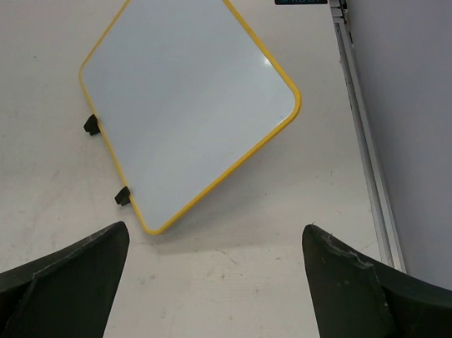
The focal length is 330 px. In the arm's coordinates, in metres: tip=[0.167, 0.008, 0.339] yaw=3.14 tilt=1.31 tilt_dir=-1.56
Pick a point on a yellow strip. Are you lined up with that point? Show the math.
Yellow strip: at (256, 39)
Spot straight below the gripper: (230, 304)
Offset right in the image ≈ 0.034 m
Offset up in the image ≈ 0.278 m
Image right, in the arm's axes = (cos(yaw), sin(yaw)) = (cos(3.14), sin(3.14)) = (-1.000, 0.002)
Image up, in the arm's axes = (-sin(yaw), cos(yaw)) = (-0.002, -1.000)
Move = offset right · image right + offset up · image up = 0.034 · (-1.000, 0.002) + 0.278 · (-0.002, -1.000) = (-0.035, -0.278) m
Target = tip + move = (0.167, 0.008) + (-0.035, -0.278) = (0.132, -0.270) m
Length of the move = √((-0.035)² + (-0.278)²) = 0.280 m
Lined up (within 0.02 m)? 0.280 ≥ 0.02, so no
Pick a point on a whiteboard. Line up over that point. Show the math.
Whiteboard: at (188, 93)
Spot straight below the gripper: (230, 304)
Offset right in the image ≈ -0.054 m
Offset up in the image ≈ 0.254 m
Image right, in the arm's axes = (cos(yaw), sin(yaw)) = (cos(3.14), sin(3.14)) = (-1.000, 0.002)
Image up, in the arm's axes = (-sin(yaw), cos(yaw)) = (-0.002, -1.000)
Move = offset right · image right + offset up · image up = -0.054 · (-1.000, 0.002) + 0.254 · (-0.002, -1.000) = (0.053, -0.254) m
Target = tip + move = (0.167, 0.008) + (0.053, -0.254) = (0.220, -0.246) m
Length of the move = √(0.053² + (-0.254)²) = 0.259 m
Lined up before the move (within 0.02 m)? 0.259 ≥ 0.02, so no
